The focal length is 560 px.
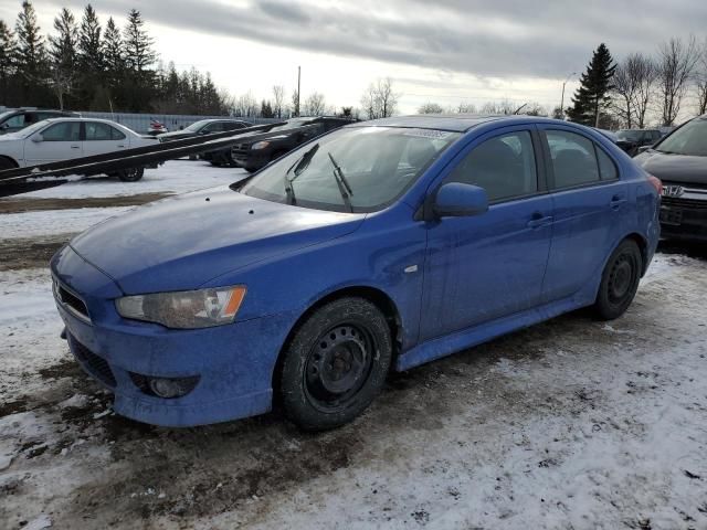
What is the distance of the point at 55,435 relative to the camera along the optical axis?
108 inches

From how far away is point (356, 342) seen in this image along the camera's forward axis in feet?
9.38

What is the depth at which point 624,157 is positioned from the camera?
454cm

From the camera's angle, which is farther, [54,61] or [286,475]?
[54,61]

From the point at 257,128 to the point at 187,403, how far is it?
3420 mm

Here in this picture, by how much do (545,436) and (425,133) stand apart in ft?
6.45

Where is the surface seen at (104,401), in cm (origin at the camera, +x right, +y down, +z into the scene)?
(-138, 76, 309)

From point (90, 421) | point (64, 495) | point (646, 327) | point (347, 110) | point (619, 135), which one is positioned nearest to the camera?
point (64, 495)

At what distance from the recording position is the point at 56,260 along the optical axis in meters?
3.09

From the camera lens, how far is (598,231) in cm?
418

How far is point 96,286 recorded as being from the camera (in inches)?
100

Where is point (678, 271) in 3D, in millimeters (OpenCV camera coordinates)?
(3704, 69, 6348)

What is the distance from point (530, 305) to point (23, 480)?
306 centimetres

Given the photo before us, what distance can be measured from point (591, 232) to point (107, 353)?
334 cm

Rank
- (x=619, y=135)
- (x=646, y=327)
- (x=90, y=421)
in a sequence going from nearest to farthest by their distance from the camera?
(x=90, y=421) → (x=646, y=327) → (x=619, y=135)

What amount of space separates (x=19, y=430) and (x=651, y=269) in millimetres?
6224

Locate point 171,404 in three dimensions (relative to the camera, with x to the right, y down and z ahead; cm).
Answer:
(-80, 61, 244)

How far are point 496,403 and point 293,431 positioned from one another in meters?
1.20

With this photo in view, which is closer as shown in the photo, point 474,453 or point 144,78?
point 474,453

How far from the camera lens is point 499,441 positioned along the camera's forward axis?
9.37ft

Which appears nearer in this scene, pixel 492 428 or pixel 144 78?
pixel 492 428

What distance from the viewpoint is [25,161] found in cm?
1232

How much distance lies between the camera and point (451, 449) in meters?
2.77
